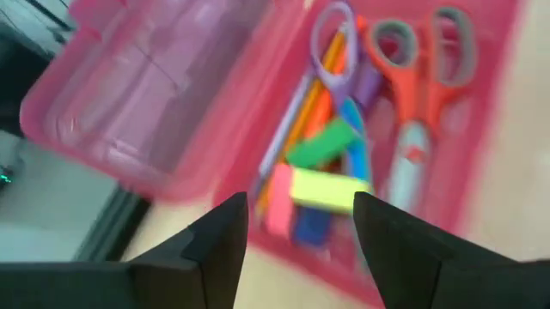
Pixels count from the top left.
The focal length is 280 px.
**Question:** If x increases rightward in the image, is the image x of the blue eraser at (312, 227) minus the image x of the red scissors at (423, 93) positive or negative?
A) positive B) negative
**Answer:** B

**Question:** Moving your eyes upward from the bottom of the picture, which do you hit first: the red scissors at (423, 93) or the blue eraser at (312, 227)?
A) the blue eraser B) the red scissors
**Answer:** A

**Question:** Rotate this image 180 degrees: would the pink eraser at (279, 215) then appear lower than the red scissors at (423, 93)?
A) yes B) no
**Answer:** B

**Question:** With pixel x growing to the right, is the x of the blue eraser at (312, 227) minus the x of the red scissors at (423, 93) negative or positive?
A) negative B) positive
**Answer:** A

